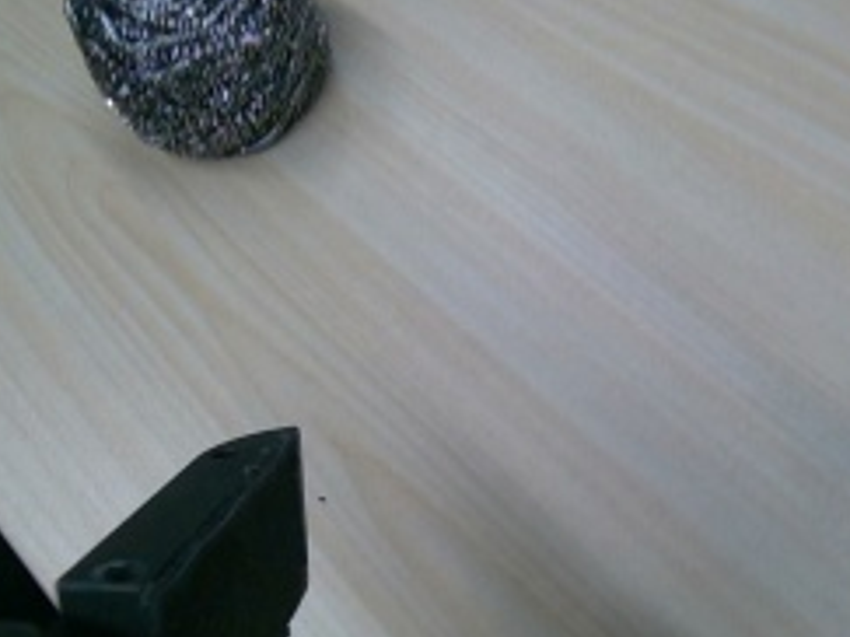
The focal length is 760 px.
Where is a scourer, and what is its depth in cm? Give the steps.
Position in the image: (197, 64)
Endpoints: (92, 75), (323, 75)
Apparent size = 323 - 92 = 231 px
Physical size ~ 5.4 cm
Distance from the camera = focal length * physical size / apparent size = 760 * 5.4 / 231 = 17.8 cm
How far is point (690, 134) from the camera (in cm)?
19.2
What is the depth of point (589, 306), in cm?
17.8
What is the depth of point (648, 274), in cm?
17.9
